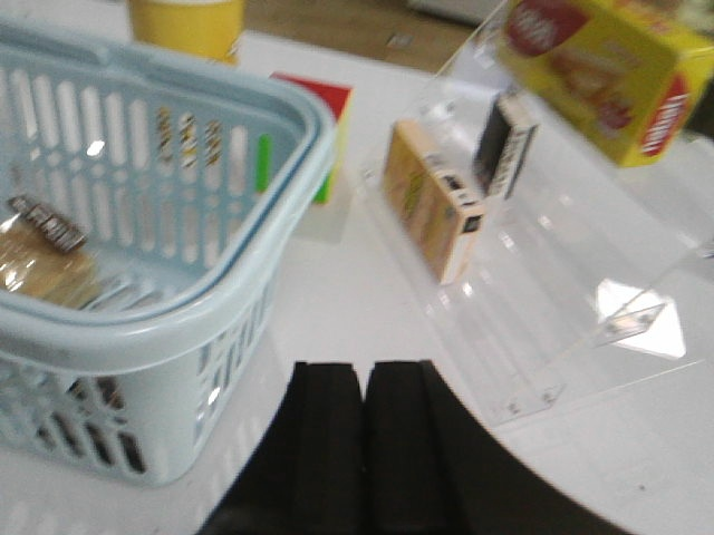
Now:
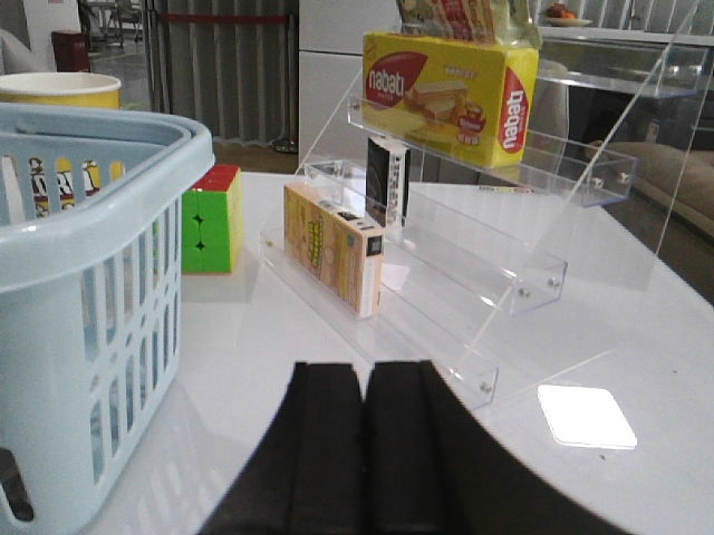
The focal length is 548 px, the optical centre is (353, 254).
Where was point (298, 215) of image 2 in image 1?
[401, 159]
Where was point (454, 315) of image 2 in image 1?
[538, 295]
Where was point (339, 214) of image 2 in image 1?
[443, 179]
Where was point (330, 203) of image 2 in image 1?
[437, 159]
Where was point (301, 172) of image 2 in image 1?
[411, 103]
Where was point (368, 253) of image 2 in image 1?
[464, 231]
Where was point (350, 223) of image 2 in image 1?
[452, 195]
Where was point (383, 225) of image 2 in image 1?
[485, 196]
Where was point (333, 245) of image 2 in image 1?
[429, 207]
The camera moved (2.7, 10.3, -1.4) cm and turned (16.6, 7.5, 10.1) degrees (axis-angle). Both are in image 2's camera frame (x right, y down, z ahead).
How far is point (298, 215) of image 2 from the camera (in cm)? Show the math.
In image 1: (401, 159)
Lens distortion: small
Without the rotation = (401, 159) rotated by (-16.6, -7.5, -10.1) degrees = (326, 318)
Parallax in y = 318 - 215 = 103 px
Pixels from centre = 318 - 254 = 64 px
Depth = (focal length · move down - pixels from centre · move ahead) / parallax = (548 · 10.3 - 64 · (-1.4)) / 103 = (5644.4 - (-89.6)) / 103 = 5734 / 103 = 55.7 cm
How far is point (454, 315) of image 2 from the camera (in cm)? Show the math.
In image 1: (538, 295)
Lens distortion: small
Without the rotation = (538, 295) rotated by (-16.6, -7.5, -10.1) degrees = (488, 429)
Parallax in y = 429 - 315 = 114 px
Pixels from centre = 429 - 254 = 175 px
Depth = (focal length · move down - pixels from centre · move ahead) / parallax = (548 · 10.3 - 175 · (-1.4)) / 114 = (5644.4 - (-245)) / 114 = 5889.4 / 114 = 51.7 cm
